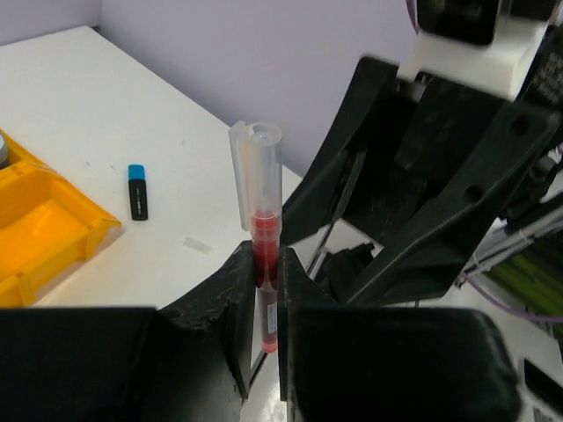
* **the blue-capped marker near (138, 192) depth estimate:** 55.5 cm.
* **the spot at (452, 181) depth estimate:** 15.3 cm.
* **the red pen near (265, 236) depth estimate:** 11.9 cm.
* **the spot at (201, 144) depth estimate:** 69.7 cm.
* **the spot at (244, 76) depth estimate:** 72.5 cm.
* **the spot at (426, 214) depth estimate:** 15.2 cm.
